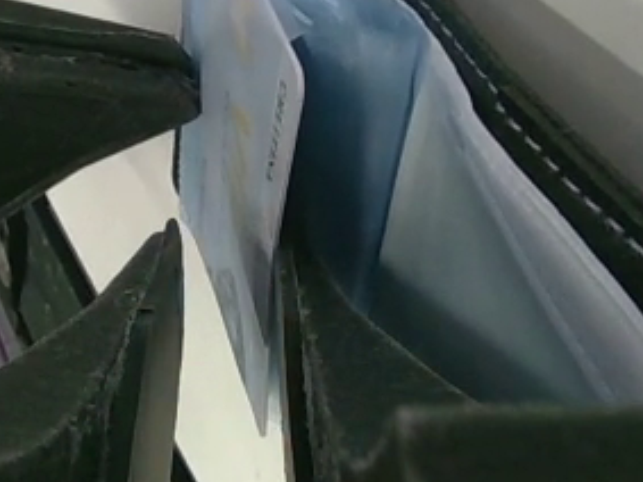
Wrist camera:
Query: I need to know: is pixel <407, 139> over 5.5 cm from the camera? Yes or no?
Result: yes
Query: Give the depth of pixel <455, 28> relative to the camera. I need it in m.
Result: Its depth is about 0.113 m.
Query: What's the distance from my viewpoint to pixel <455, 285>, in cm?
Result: Maybe 11.1 cm.
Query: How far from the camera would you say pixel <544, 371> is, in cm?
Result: It's about 10.0 cm away.
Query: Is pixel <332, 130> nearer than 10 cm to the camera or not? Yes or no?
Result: no
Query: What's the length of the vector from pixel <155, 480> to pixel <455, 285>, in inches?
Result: I get 1.7 in.
